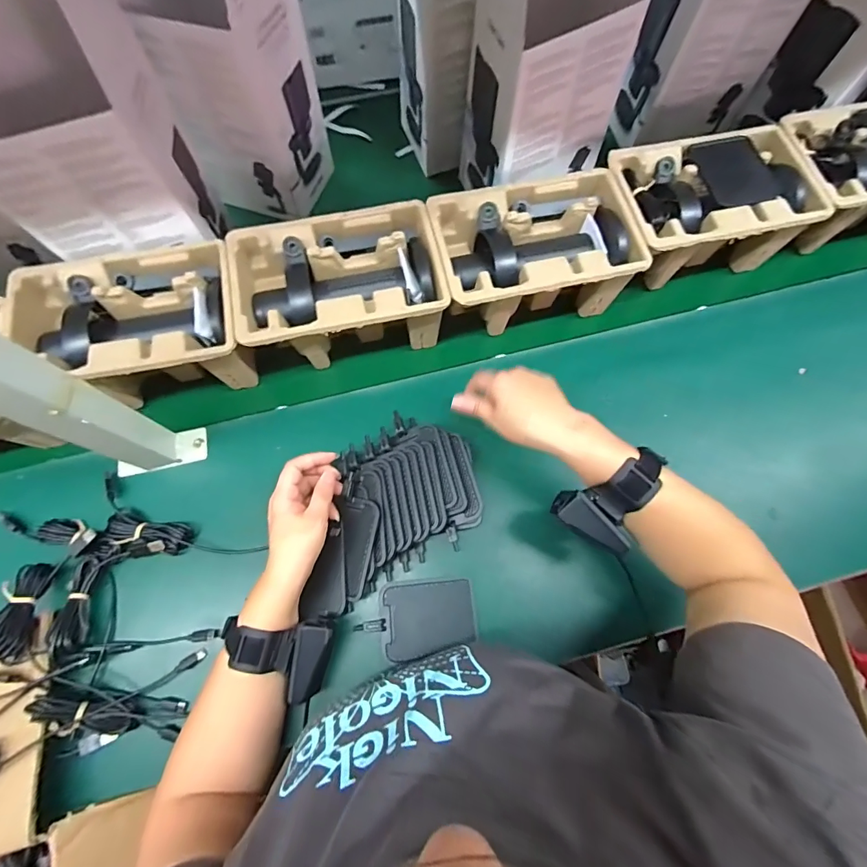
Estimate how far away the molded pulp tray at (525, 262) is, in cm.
52.7
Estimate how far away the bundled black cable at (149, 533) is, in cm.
46.4
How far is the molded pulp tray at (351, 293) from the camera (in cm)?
50.7
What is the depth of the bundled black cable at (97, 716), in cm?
40.9
